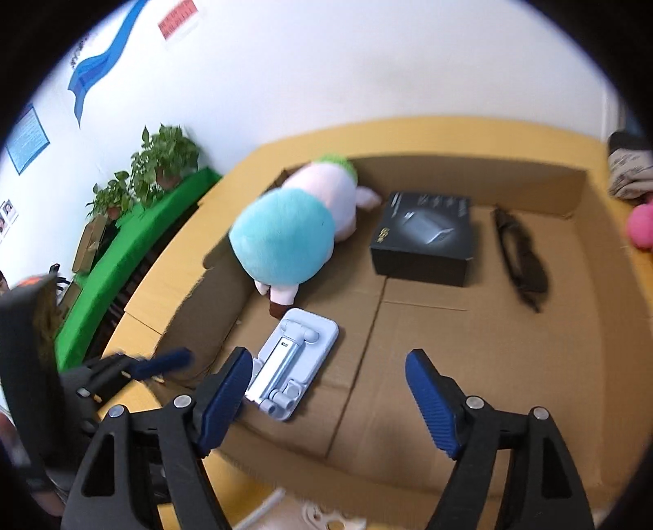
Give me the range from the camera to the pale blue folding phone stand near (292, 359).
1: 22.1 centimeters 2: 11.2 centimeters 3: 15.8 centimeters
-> 1
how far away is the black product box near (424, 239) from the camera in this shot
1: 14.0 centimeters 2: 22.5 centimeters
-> 2
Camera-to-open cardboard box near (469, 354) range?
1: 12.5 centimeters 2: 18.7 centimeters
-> 2
